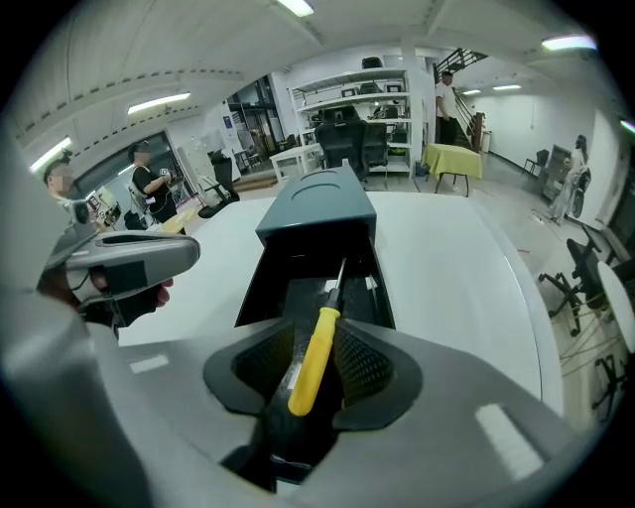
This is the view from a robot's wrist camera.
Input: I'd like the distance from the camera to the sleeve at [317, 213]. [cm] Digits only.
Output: 18.3
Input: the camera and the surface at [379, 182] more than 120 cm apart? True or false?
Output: true
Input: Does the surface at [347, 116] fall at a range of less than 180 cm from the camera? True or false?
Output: true
